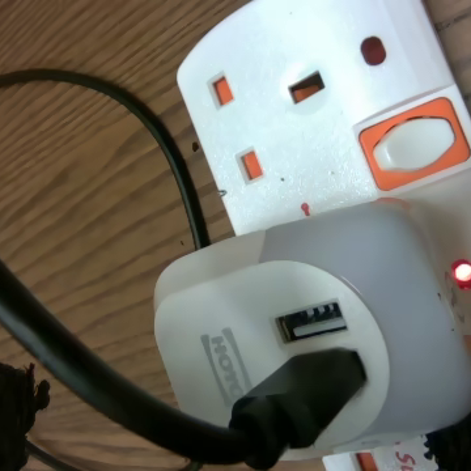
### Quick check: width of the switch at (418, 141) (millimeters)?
11

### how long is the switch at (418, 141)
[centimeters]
2

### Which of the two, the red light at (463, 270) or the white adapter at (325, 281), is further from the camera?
red light

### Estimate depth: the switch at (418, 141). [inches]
4

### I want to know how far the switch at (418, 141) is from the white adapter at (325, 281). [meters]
0.04

